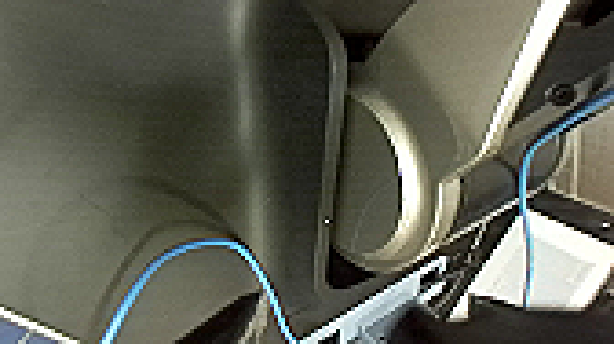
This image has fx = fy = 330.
[request] In terms of distance to the camera, which is greater: the point at (440, 23) or the point at (374, 232)?
[reply] point at (374, 232)
[request] In terms of distance to the camera, which is greater: the point at (221, 159) or the point at (78, 16)?
[reply] point at (221, 159)
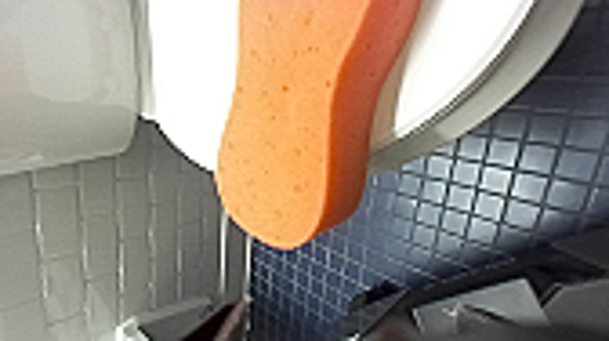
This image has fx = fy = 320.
[request] In terms of distance to the camera, which is greater: the point at (483, 63) or the blue mosaic floor located at (476, 204)?
[reply] blue mosaic floor located at (476, 204)
[request] In terms of distance to the camera, which is greater: the point at (415, 146) or the point at (63, 204)?
[reply] point at (63, 204)
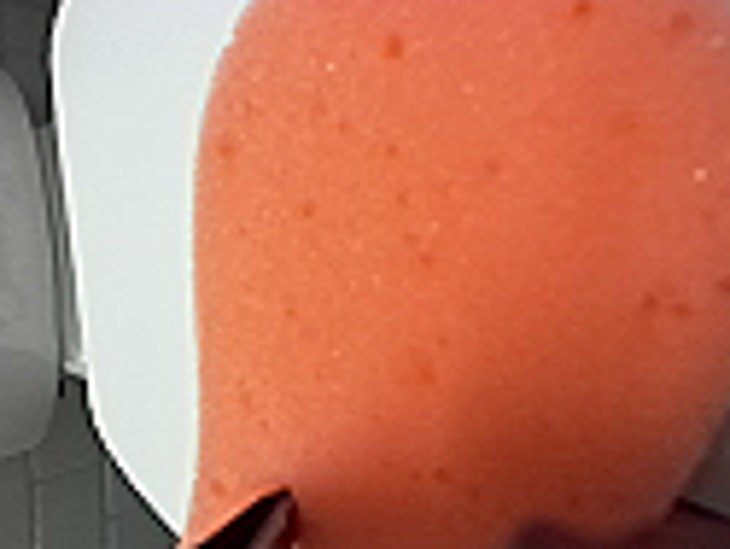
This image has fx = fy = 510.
[request] In terms of distance to the camera, which is greater: the point at (14, 306) or the point at (49, 470)?
[reply] point at (49, 470)
[request] In terms of distance to the camera, which is greater: the point at (14, 493) or the point at (20, 154)?
[reply] point at (14, 493)
